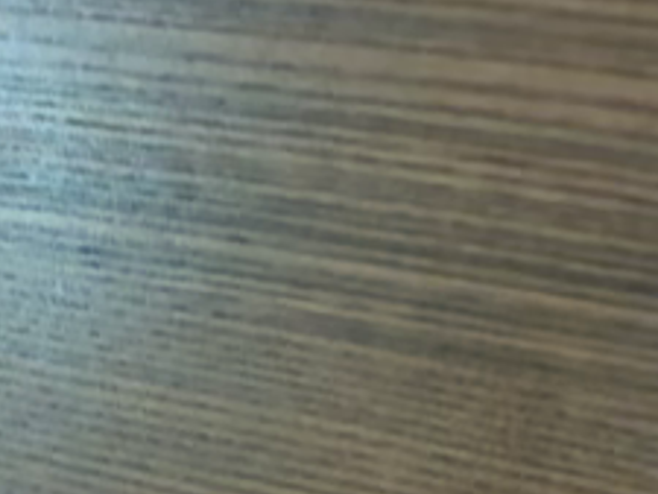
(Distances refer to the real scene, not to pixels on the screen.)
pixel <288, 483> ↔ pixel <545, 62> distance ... 7 cm.
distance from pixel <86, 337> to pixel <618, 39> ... 9 cm.
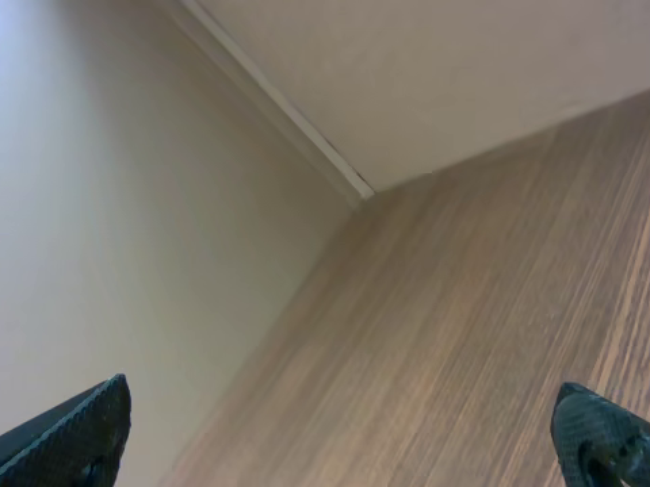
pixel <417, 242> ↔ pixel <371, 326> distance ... 13 cm.
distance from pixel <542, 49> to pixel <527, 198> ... 16 cm.
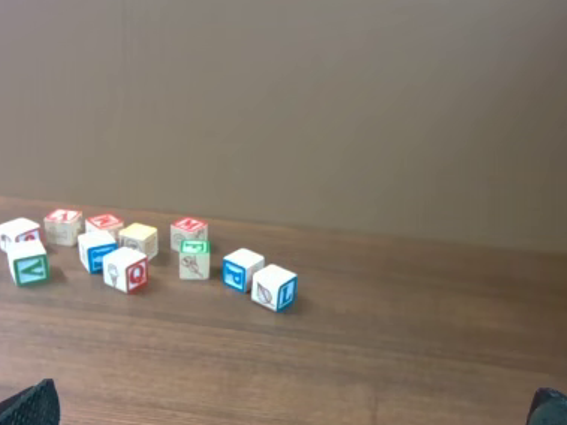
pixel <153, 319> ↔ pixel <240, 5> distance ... 35 cm.
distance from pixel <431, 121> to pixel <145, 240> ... 35 cm.
